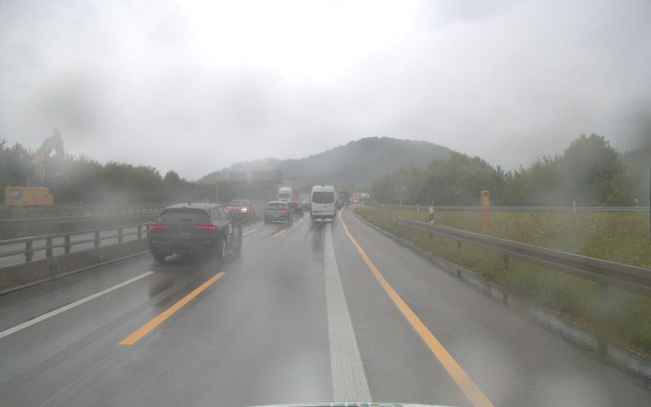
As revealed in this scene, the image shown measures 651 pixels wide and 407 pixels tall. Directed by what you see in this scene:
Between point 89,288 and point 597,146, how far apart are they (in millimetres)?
51631

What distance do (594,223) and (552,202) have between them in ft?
115

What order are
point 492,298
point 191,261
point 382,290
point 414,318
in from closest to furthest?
1. point 414,318
2. point 492,298
3. point 382,290
4. point 191,261

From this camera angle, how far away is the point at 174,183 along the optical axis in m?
12.6

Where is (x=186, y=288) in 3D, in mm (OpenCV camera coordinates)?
(-3299, 1920, 12555)

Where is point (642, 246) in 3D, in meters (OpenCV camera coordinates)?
(9.09, 1.28, 15.95)

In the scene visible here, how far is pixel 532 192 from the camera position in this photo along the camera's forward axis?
59.9m

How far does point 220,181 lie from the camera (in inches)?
510

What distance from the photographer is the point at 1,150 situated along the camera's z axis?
215ft

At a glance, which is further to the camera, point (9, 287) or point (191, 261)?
point (191, 261)

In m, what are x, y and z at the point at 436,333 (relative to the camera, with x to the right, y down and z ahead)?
(1.26, 1.50, 6.48)

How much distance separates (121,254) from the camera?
14469mm

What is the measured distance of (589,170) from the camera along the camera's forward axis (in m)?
51.9

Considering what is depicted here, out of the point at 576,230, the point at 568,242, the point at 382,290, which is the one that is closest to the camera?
the point at 382,290

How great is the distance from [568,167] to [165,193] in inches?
1955

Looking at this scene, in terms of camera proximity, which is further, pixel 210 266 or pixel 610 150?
pixel 610 150

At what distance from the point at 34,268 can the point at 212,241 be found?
3.92 meters

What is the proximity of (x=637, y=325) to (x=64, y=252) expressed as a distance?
10.5 meters

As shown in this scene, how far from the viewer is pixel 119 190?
13.2 metres

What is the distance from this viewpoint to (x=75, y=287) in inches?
456

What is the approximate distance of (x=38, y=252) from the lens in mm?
10067

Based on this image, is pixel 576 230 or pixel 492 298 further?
pixel 576 230

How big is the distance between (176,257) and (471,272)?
6.83 meters
